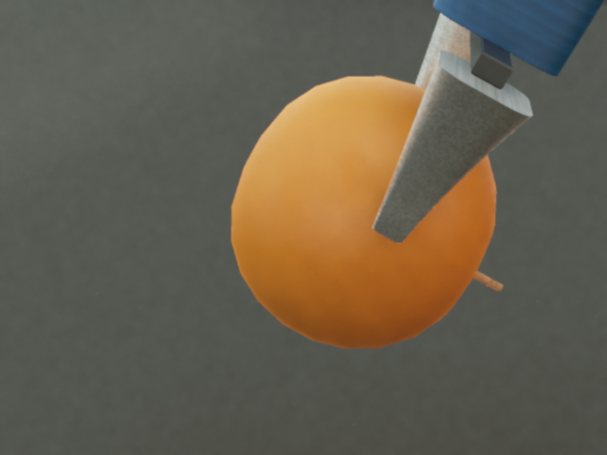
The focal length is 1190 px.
sensor-to-point at x=81, y=229 distance ... 670 millimeters.
foreground pick, the point at x=536, y=196 vs the point at x=339, y=354 ... The point at x=339, y=354.
closer to viewer the point at x=310, y=248 vs the point at x=179, y=109 ... The point at x=310, y=248.
range to the point at x=342, y=223 ... 319 millimeters.
the point at x=257, y=121 camera distance ... 890 millimeters.
